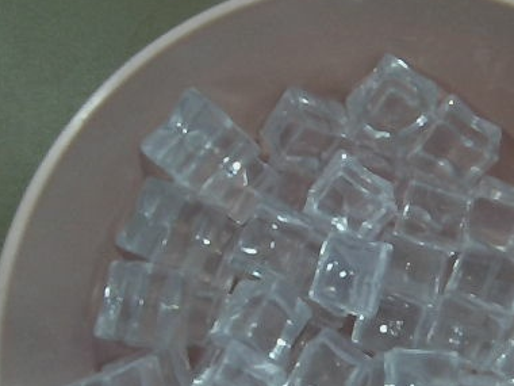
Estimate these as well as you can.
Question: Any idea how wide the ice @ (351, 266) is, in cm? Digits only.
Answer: 2.2

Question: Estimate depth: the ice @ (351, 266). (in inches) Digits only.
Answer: 8.1

